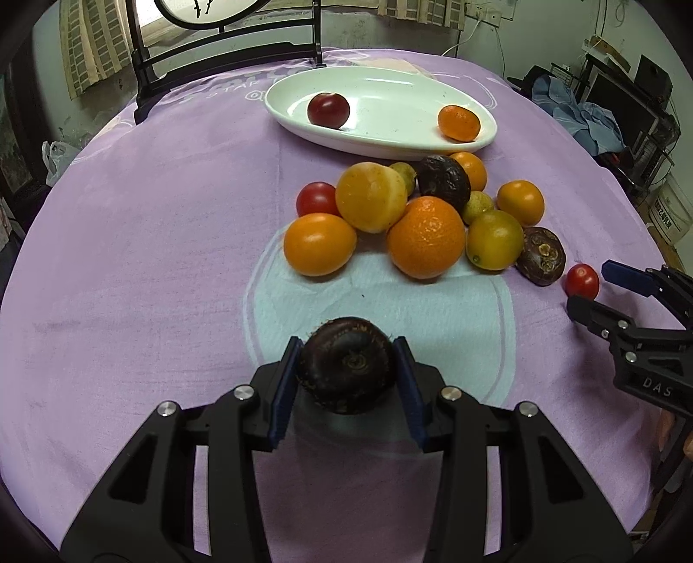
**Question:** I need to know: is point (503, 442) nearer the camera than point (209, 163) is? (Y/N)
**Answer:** Y

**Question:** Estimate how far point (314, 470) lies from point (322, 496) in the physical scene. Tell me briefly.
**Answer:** I'd say 1.4 centimeters.

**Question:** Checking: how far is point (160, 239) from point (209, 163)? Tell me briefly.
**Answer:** Approximately 9.0 centimeters.

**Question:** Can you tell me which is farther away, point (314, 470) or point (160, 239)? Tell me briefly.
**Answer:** Point (160, 239) is the more distant one.

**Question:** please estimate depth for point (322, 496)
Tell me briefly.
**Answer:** Roughly 8.8 centimeters.

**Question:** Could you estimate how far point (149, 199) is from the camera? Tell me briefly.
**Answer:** Looks like 18.5 centimeters.

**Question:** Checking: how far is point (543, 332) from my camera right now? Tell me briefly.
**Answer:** Somewhere near 13.1 centimeters.

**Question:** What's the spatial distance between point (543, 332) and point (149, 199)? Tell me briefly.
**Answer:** I get 32.3 centimeters.

